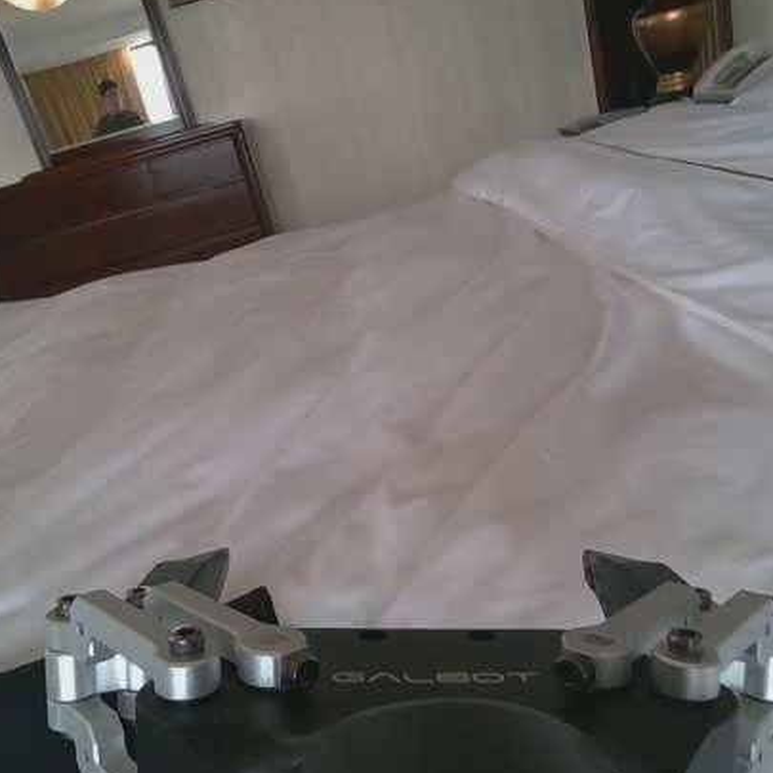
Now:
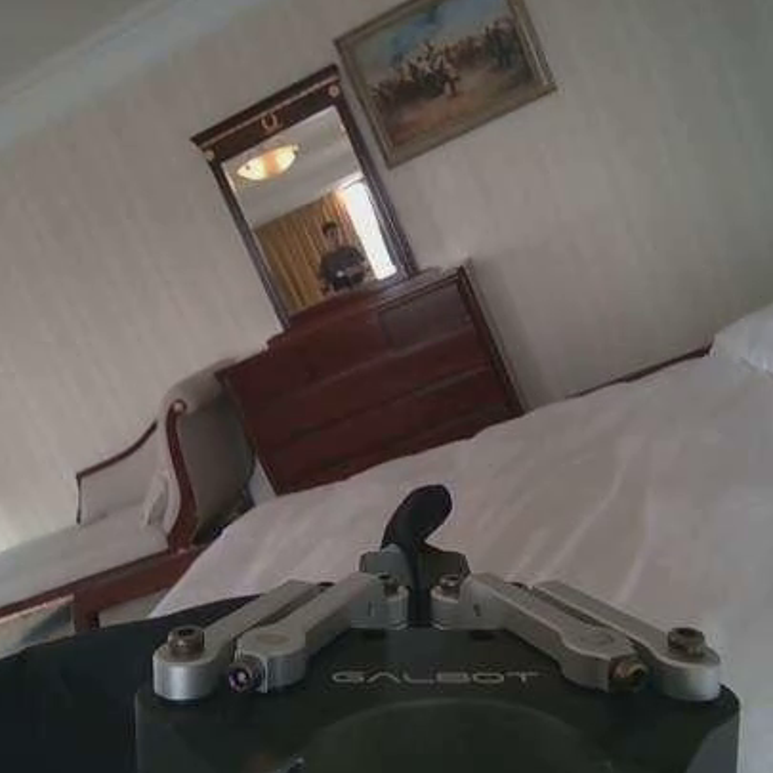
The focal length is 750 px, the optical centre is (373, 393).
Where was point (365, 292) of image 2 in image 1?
[137, 139]
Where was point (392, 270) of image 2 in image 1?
[168, 119]
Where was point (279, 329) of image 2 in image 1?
[37, 166]
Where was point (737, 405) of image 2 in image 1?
[451, 217]
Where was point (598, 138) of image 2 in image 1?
[388, 15]
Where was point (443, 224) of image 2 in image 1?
[226, 79]
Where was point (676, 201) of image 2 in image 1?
[454, 93]
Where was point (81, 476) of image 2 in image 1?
out of view
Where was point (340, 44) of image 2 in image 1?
out of view
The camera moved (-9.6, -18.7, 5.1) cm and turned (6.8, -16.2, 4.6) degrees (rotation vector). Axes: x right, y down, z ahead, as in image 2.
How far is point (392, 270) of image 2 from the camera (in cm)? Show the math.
In image 1: (168, 119)
Lens distortion: small
Without the rotation = (168, 119) rotated by (-6.8, 16.2, -4.6) degrees = (372, 232)
Parallax in y = 232 - 270 = -38 px
Pixels from centre = 232 - 393 = -161 px
Depth = (focal length × move down - pixels from centre × move ahead) / parallax = (750 × (-18.7) - (-161) × 5.1) / (-38) = (-14025 - (-821.1)) / (-38) = -13203.9 / (-38) = 347.5 cm
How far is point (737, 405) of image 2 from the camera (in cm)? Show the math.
In image 1: (451, 217)
Lens distortion: small
Without the rotation = (451, 217) rotated by (-6.8, 16.2, -4.6) degrees = (662, 286)
Parallax in y = 286 - 405 = -119 px
Pixels from centre = 286 - 393 = -107 px
Depth = (focal length × move down - pixels from centre × move ahead) / parallax = (750 × (-18.7) - (-107) × 5.1) / (-119) = (-14025 - (-545.7)) / (-119) = -13479.3 / (-119) = 113.3 cm
